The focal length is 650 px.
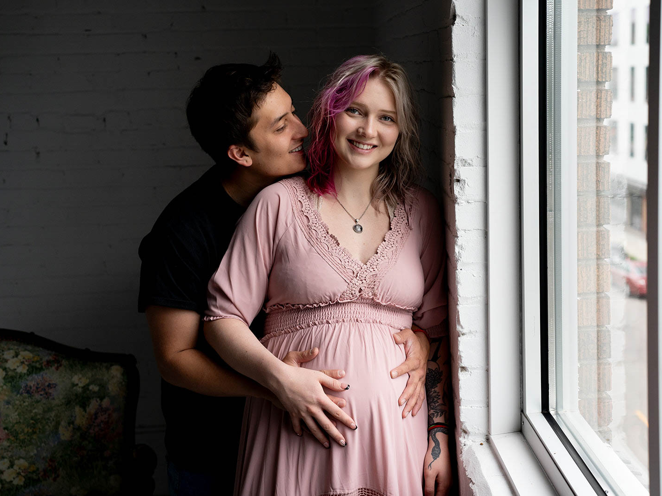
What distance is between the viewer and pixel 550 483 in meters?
1.49

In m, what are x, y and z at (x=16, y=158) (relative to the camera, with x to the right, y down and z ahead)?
(-1.43, -0.41, 2.99)

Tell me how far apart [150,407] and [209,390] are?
5.54 ft

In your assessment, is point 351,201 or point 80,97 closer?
point 351,201

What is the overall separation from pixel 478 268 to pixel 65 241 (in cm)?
216

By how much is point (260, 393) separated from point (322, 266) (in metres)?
0.37

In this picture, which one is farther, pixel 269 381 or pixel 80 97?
pixel 80 97

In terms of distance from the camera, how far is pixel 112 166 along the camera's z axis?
3.02 metres

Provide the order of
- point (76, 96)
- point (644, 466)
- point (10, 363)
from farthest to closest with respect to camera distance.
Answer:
1. point (76, 96)
2. point (10, 363)
3. point (644, 466)

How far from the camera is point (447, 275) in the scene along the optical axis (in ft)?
5.92

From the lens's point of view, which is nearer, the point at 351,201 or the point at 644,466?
the point at 644,466

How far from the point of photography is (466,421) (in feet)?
5.62

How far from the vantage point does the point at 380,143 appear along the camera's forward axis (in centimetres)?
167

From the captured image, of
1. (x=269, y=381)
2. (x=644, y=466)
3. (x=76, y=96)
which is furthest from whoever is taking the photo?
(x=76, y=96)

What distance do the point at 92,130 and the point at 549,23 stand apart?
2.18 meters

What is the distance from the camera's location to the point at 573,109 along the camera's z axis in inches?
56.1

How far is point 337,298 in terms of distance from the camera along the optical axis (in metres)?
1.64

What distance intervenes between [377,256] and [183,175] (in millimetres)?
1656

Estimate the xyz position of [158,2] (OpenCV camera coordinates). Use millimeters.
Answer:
(-769, -1100, 2915)

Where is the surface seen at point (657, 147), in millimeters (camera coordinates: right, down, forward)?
(477, -147, 943)

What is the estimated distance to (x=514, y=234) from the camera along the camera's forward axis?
1641 millimetres

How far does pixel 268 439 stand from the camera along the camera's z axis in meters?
1.66

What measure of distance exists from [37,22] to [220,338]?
2017 millimetres
